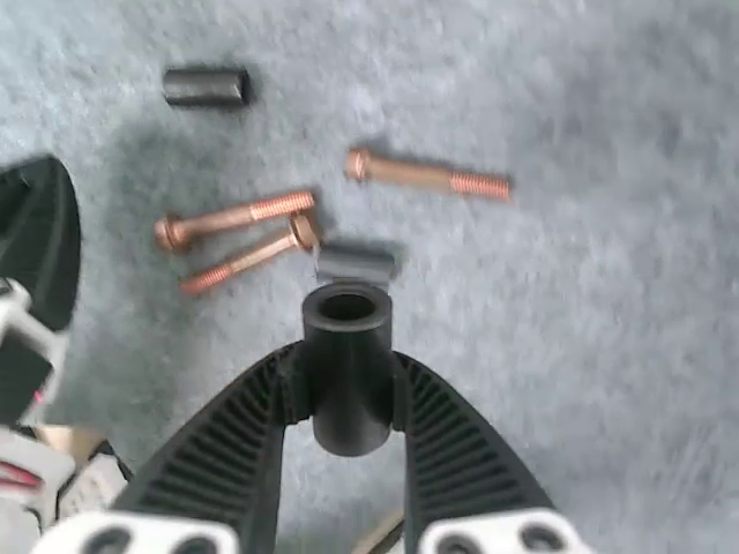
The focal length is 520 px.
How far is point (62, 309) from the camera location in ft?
0.594

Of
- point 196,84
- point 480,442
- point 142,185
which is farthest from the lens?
point 142,185

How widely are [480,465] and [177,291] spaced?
20.9 cm

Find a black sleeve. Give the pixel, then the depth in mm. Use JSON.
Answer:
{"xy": [346, 347], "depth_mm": 108}

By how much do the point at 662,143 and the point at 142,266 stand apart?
0.249m

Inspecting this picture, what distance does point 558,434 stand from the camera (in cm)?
26.3

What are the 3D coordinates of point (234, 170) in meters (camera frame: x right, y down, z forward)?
(-0.069, -0.050, 0.246)

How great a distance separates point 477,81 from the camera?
23.0 centimetres

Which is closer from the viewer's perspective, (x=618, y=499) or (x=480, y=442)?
(x=480, y=442)

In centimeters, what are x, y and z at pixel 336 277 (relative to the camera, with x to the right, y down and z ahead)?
(-2.0, 0.0, 24.0)

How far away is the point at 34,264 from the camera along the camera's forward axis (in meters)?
0.179

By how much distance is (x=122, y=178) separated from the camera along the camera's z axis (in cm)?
25.0

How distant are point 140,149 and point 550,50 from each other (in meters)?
0.191

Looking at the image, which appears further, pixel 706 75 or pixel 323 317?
pixel 706 75

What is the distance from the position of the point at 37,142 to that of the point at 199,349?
0.125m

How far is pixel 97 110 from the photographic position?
24.4 centimetres

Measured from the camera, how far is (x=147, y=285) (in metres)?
0.260

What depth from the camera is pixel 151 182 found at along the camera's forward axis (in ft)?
0.818
